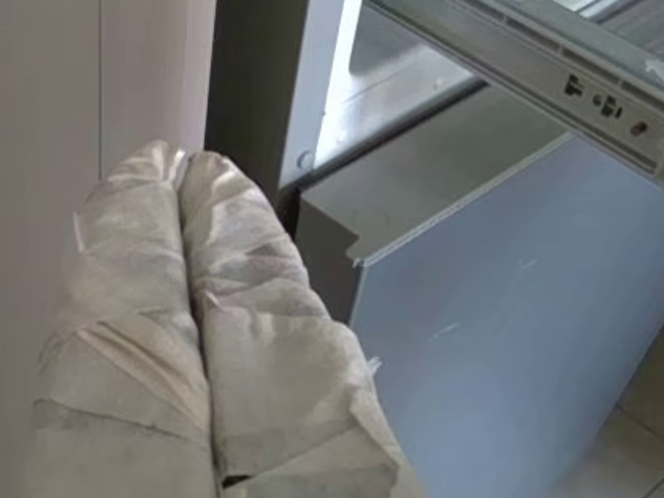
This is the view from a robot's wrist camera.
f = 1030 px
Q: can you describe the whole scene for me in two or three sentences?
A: two wrapped, off-white gripper fingers reach up from the bottom left, next to a pale upright panel. to their right is a big blue-grey panel joined to a grey box-like part, with a shiny surface and a pale bar above it. a bit of tiled floor shows in the bottom right corner.
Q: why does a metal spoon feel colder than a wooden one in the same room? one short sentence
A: metal conducts heat away from your hand faster than wood does.
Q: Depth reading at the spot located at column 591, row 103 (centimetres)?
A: 48.8
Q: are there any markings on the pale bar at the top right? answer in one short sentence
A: yes, it has a few small dark marks or symbols near its right end.
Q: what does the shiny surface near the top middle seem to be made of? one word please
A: metal
